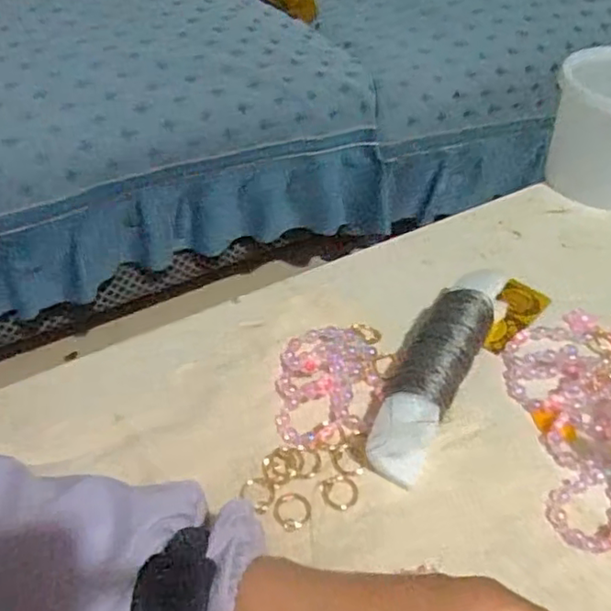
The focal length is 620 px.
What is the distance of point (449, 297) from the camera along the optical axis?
1.581 feet

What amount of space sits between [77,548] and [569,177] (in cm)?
56.2

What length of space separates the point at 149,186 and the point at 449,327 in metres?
0.637

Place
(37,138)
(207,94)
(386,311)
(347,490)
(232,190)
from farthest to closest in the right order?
1. (232,190)
2. (207,94)
3. (37,138)
4. (386,311)
5. (347,490)

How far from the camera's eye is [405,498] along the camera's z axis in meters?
0.396

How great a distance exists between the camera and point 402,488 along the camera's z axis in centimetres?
40.0

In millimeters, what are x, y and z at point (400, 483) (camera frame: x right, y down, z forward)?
(60, 112, 399)

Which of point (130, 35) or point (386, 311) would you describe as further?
point (130, 35)

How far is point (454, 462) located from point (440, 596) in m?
0.154

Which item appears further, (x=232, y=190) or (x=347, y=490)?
(x=232, y=190)

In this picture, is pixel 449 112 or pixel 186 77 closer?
pixel 186 77

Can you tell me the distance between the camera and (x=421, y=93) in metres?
1.072

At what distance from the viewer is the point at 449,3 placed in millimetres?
1164

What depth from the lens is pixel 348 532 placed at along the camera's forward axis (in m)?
0.382

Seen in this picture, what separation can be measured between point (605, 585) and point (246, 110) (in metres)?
0.805

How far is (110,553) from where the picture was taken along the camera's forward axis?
0.955ft

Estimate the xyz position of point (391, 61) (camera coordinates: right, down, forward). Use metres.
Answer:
(0.152, -0.437, 1.092)

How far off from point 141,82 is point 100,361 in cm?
58.8

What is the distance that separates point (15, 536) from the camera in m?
0.298

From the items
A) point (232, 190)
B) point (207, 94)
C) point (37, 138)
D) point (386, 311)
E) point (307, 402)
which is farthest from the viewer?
point (232, 190)

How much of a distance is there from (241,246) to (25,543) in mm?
881

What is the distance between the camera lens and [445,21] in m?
1.129

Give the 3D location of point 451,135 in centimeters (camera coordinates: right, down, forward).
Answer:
(26.0, -30.6, 110.1)
